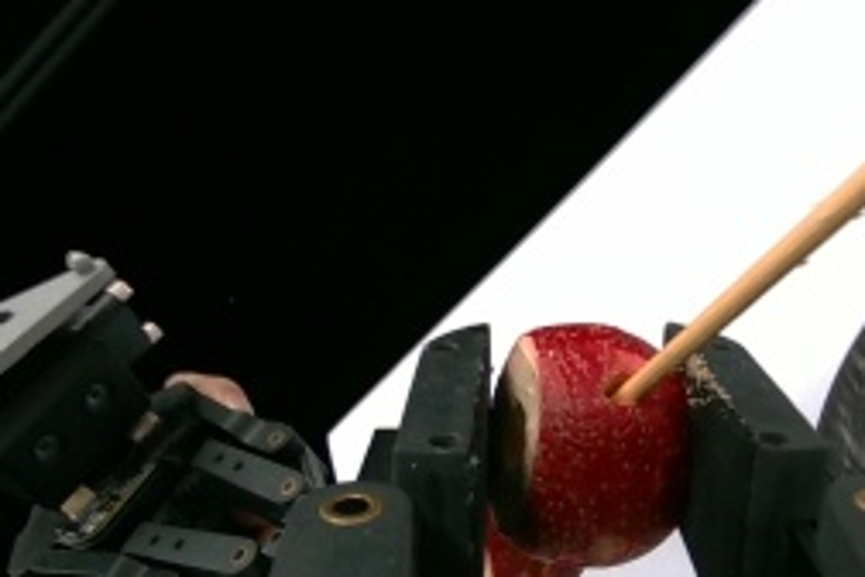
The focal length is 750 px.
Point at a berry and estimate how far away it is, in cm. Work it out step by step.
Location: (585, 444)
Endpoints: (590, 324), (590, 564)
Size in the image = 564 − 324 = 240 px
Real size ≈ 3.0 cm
Depth = focal length × real size / size in the image = 750 × 3.0 / 240 = 9.4 cm
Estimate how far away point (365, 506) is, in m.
0.07
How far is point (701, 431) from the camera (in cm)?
8.8
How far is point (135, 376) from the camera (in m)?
0.22
